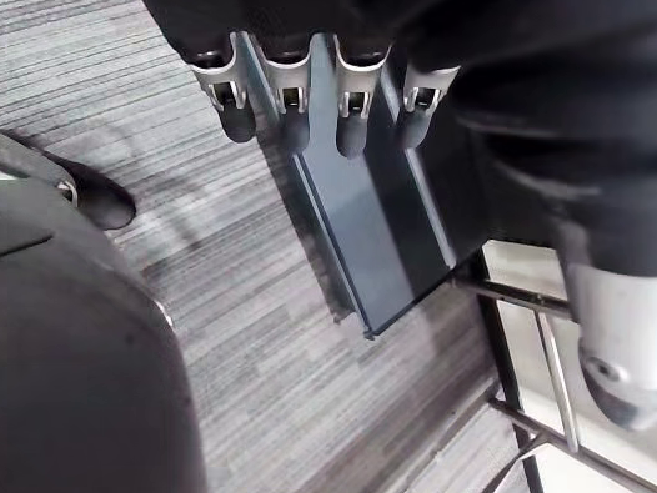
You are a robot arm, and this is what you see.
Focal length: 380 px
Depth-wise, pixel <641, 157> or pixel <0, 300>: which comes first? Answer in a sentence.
Between pixel <641, 157> and pixel <0, 300>, the lens is nearest to pixel <641, 157>.
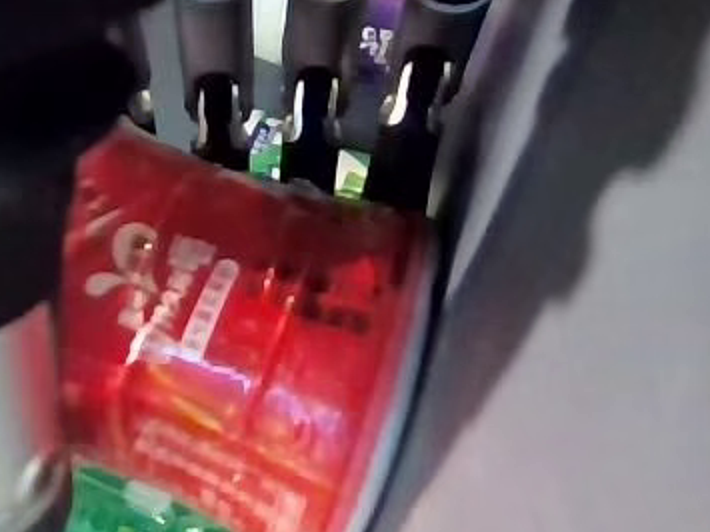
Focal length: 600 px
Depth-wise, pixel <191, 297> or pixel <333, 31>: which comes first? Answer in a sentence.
Between pixel <191, 297> and pixel <333, 31>, the lens is nearest to pixel <191, 297>.
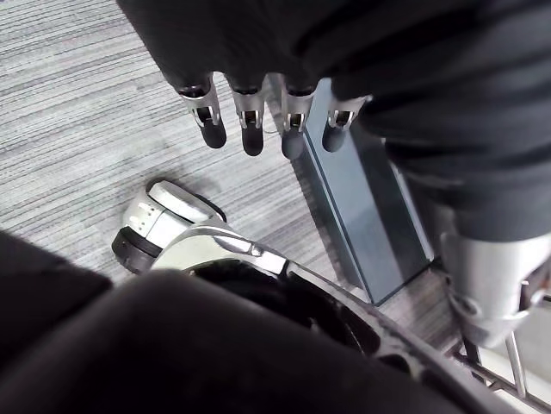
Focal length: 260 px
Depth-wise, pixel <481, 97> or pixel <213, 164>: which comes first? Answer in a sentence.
Between pixel <481, 97> and pixel <213, 164>, the lens is nearest to pixel <481, 97>.
